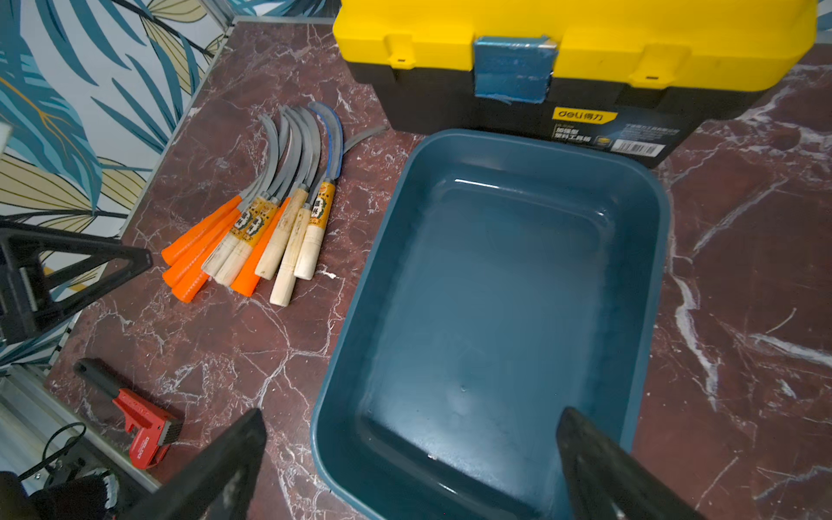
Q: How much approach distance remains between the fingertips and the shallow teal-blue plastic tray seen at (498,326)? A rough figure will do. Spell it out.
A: Nineteen centimetres.
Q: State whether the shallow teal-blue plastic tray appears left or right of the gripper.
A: Right.
